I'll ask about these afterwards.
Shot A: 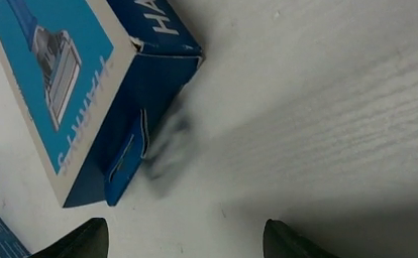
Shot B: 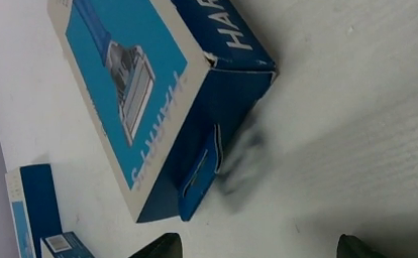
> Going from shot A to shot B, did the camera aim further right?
no
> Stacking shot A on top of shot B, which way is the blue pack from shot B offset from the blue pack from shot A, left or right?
right
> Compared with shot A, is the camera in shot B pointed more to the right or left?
left
